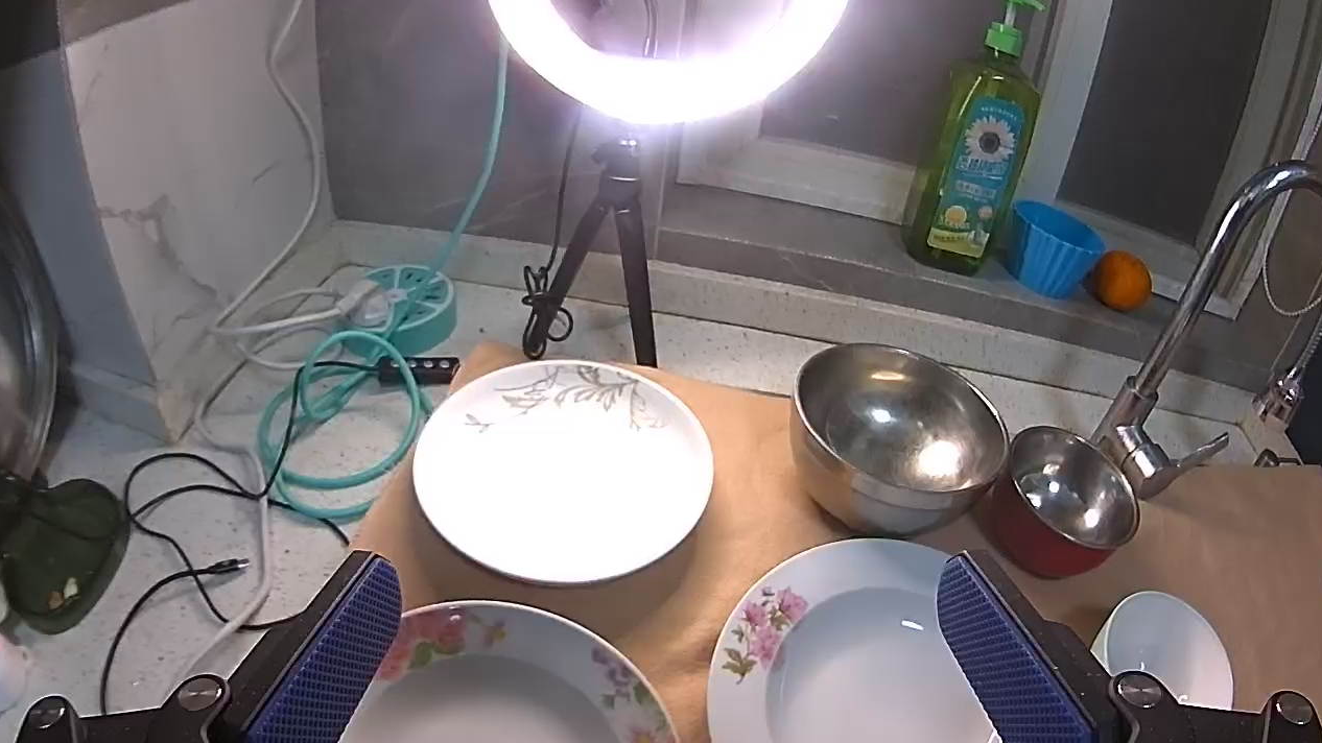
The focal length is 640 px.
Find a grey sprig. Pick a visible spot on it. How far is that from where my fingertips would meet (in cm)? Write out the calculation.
Where the fingertips would meet: pixel (671, 533), depth ~ 13.1 cm
Grey sprig: pixel (591, 394), depth ~ 44.3 cm
Ahead = object depth - fingertip depth = 44.3 - 13.1 = 31.2 cm
Right of the fingertips ~ -5.6 cm
Down from the fingertips ~ -1.5 cm
Distance = sqrt(ahead**2 + right**2 + down**2) = sqrt(31.2**2 + (-5.6)**2 + (-1.5)**2) = 31.7 cm
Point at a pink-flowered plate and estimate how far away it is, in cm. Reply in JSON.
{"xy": [878, 715], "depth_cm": 28.2}
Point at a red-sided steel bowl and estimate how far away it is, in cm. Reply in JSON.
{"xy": [1069, 500], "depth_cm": 39.4}
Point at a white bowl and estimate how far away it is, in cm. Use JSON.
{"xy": [1167, 647], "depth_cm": 27.9}
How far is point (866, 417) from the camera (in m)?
0.421
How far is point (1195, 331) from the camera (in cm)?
58.9
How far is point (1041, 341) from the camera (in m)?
0.581
